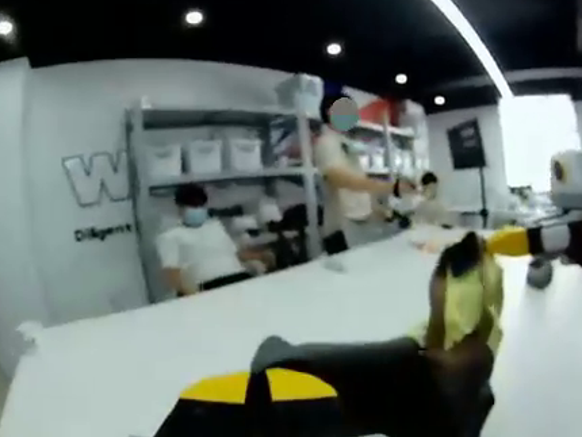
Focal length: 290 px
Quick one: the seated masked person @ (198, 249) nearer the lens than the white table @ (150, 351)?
No

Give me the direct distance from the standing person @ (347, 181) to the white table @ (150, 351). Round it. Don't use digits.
One hundred twenty-five centimetres

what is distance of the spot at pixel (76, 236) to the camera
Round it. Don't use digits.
One hundred ninety-seven centimetres

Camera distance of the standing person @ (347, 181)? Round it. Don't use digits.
One hundred fifty-two centimetres

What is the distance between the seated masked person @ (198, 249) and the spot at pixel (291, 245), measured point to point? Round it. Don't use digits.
One hundred one centimetres

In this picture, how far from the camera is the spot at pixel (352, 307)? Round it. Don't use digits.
Seventy-nine centimetres

